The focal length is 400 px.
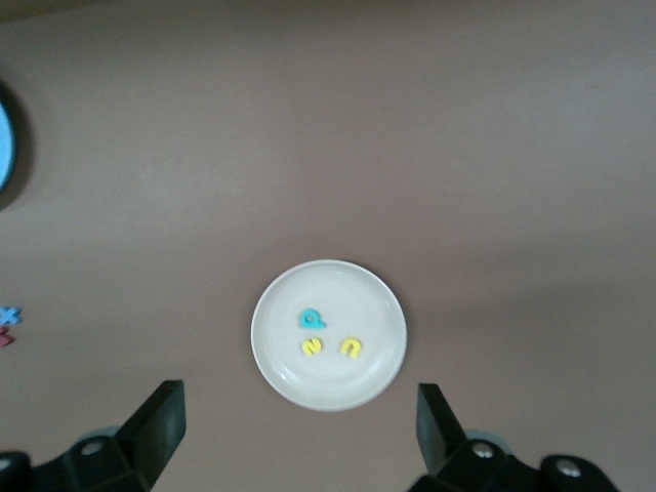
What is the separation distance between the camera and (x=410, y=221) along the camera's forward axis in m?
0.510

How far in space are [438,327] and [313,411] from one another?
206 mm

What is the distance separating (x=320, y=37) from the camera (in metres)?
0.491

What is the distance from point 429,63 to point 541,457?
54.4cm

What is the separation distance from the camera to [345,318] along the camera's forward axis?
1.708 feet

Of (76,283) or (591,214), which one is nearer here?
(591,214)

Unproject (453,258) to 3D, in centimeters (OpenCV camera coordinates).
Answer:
(15.9, 1.4, 51.3)

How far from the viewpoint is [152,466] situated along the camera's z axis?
4.79 inches

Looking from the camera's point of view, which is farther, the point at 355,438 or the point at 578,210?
the point at 355,438

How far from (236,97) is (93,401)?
18.21 inches

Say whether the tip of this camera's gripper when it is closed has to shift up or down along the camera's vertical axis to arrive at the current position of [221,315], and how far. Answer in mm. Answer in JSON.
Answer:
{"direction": "down", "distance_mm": 31}

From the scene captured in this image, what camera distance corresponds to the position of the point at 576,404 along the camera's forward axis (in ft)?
1.729

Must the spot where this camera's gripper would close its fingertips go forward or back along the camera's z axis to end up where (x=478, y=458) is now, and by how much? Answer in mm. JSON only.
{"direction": "back", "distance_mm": 63}

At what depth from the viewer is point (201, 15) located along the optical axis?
494 mm

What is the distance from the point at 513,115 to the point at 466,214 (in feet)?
0.443

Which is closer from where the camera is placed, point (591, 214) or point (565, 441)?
point (591, 214)

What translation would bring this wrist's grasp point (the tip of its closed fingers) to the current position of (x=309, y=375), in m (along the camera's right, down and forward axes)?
(-0.018, 0.111, 0.365)

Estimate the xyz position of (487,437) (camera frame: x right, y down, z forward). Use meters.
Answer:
(0.214, 0.259, 0.537)

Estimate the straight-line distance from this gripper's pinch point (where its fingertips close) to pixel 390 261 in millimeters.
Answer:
366

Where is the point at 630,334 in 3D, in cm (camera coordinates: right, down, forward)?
(39.3, 11.4, 51.4)

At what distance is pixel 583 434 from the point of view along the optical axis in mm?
531

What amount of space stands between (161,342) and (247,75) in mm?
373

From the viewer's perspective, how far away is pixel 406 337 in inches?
19.84

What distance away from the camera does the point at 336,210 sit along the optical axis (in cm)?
51.2

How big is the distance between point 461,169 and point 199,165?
33.6 cm
